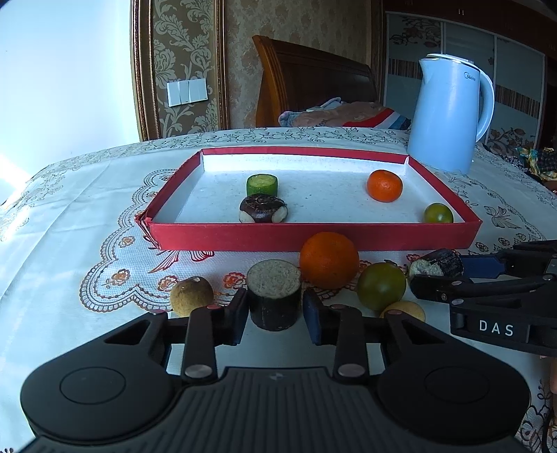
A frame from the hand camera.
Relative position in the image: is the orange at column 329, row 258 right or left of the red tray at column 194, row 211? right
Is the orange at column 329, row 258 less than 2 centimetres wide from edge to edge? nope
In comparison to the orange at column 329, row 258, how is the red tray at column 194, row 211 placed relative to the camera: farther or closer? farther
